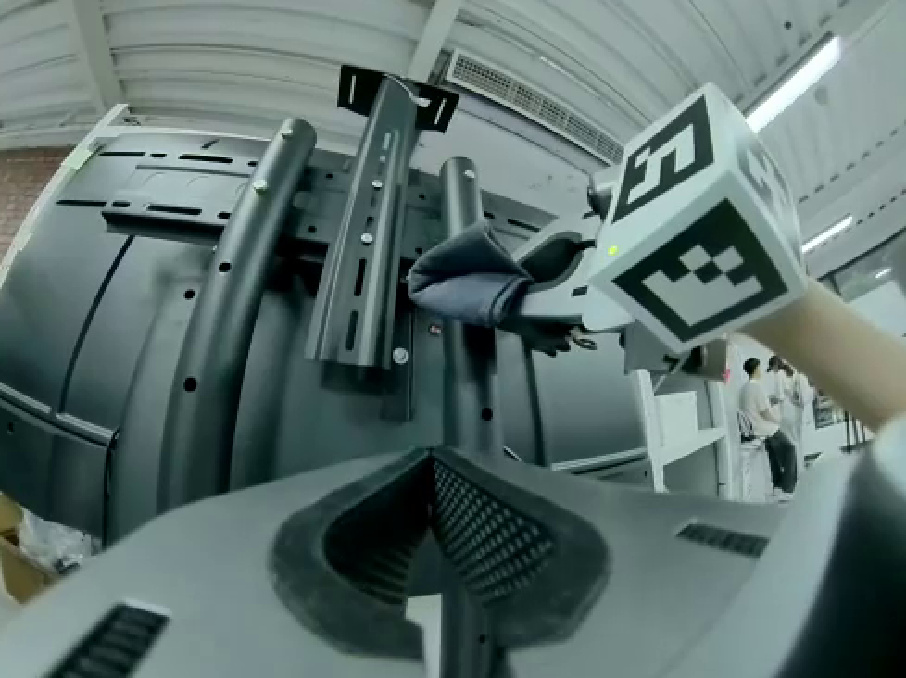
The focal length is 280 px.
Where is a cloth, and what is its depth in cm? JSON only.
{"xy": [465, 278], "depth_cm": 18.1}
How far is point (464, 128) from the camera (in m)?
1.300
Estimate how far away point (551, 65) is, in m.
1.137
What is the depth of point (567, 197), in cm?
164.7
